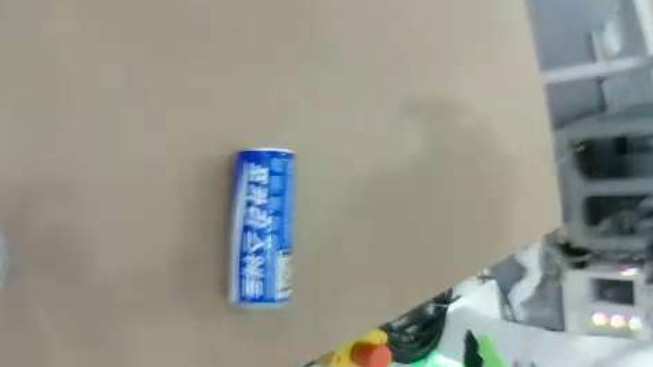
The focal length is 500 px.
Operator: Quick check: width of the blue can?
(A) 94 mm (B) 52 mm (C) 29 mm
Robot: B
Operator: How long is the blue can physically?
(A) 76 mm (B) 233 mm (C) 133 mm (D) 409 mm
Robot: C
Operator: Please report the distance between the lens and the blue can.
(A) 417 mm (B) 259 mm
Robot: A
